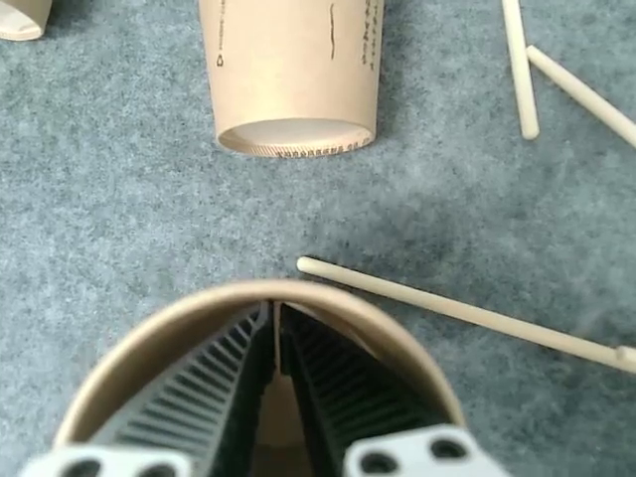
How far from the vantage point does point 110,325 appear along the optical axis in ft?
0.538

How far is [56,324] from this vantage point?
0.548 ft

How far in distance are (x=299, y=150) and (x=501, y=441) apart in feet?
0.382

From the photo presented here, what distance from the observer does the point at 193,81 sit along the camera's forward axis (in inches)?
6.78

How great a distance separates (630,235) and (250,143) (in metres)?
0.127

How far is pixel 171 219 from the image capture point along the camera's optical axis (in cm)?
16.7

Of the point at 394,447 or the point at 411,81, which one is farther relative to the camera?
the point at 411,81

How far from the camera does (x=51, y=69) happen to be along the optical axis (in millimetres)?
182

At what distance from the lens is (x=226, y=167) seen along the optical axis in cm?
16.6

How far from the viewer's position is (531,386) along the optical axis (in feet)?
0.469

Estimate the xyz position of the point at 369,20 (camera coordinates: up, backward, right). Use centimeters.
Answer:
(6.0, -12.4, 1.5)

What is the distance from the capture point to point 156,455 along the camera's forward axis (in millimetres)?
71

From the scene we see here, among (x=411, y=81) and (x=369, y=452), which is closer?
(x=369, y=452)

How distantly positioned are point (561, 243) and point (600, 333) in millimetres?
30

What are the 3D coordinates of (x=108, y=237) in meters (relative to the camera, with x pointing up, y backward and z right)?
(0.001, -0.169, -0.078)

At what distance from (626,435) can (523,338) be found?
42mm

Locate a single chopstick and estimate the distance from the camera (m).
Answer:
[447,307], 0.146 m
